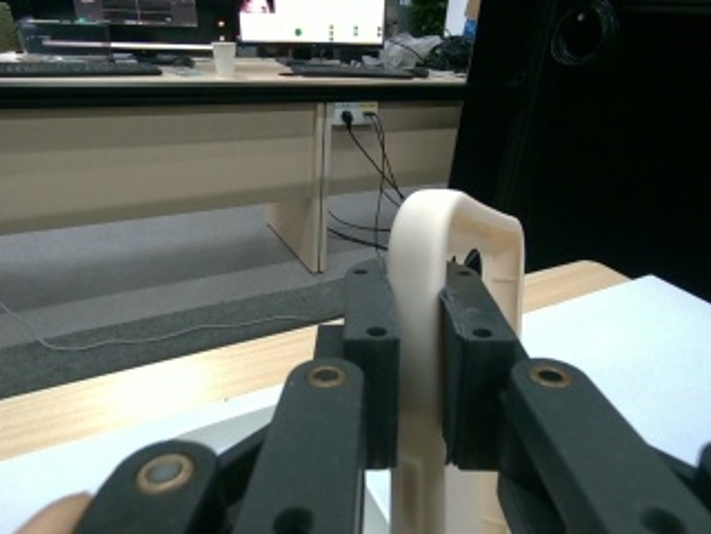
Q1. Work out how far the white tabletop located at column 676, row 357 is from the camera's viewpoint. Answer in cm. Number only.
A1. 50.2

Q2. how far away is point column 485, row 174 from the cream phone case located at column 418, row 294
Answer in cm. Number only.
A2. 149.0

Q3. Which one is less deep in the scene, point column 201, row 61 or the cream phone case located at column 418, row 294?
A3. cream phone case located at column 418, row 294

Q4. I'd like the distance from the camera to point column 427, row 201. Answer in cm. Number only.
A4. 10.5

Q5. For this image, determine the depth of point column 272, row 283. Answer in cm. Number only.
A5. 181.5

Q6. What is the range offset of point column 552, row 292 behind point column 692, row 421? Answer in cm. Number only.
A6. 22.1

